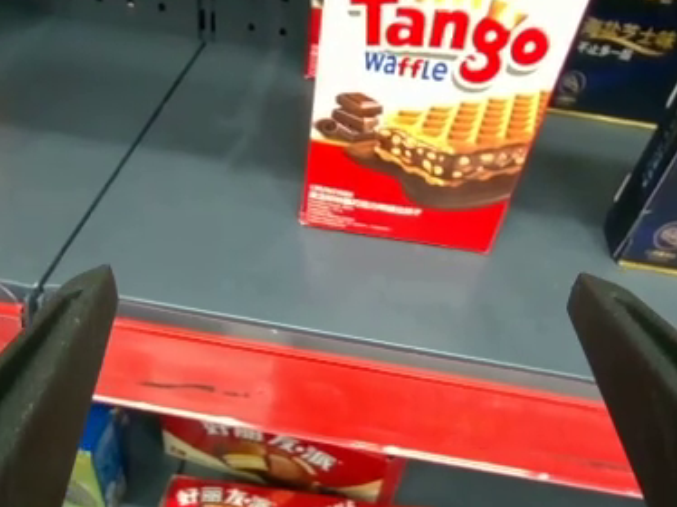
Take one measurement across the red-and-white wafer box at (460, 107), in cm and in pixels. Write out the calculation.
Actual span: about 10.0 cm
Edge pixels: (314, 91), (541, 116)
Span in the image = sqrt((541 - 314)^2 + (116 - 91)^2) = 228 px
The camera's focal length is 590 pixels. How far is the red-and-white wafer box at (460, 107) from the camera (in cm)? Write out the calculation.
Depth = focal length * actual span / span in the image = 590 * 10.0 / 228 = 25.9 cm
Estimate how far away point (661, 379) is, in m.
0.09
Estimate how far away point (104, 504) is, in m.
0.58
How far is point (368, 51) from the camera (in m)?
0.24
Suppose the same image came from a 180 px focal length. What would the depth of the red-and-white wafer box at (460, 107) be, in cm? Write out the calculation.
Depth = focal length * actual span / span in the image = 180 * 10.0 / 228 = 7.9 cm
